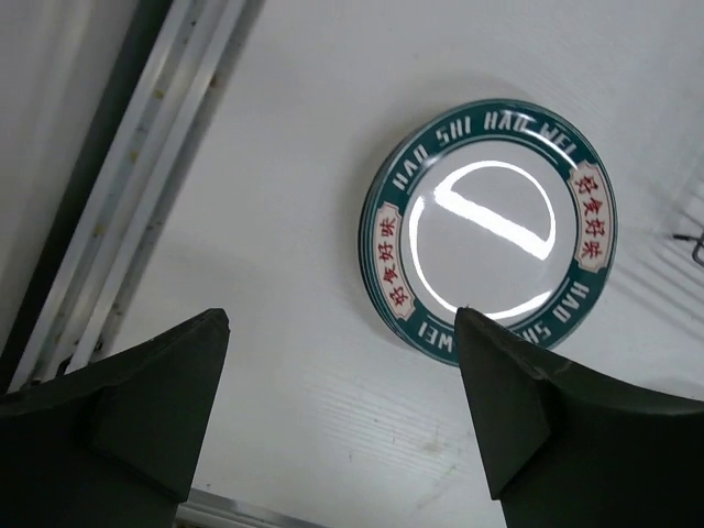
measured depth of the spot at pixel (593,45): 0.312 m
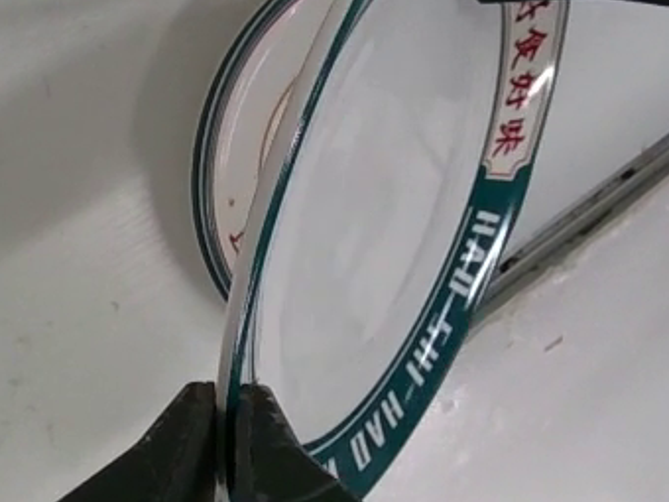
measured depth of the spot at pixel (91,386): 0.354 m
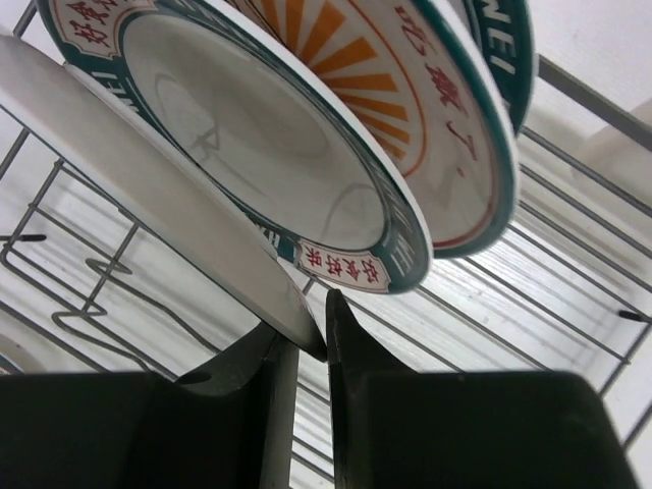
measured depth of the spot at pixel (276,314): 0.105 m
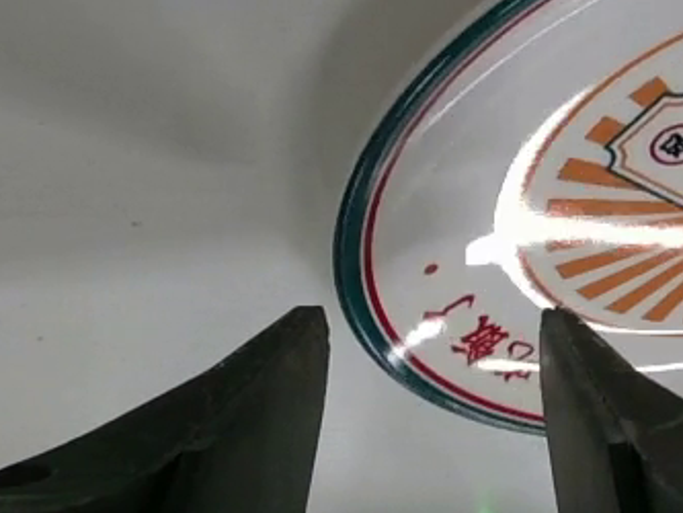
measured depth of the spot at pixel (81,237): 0.175 m
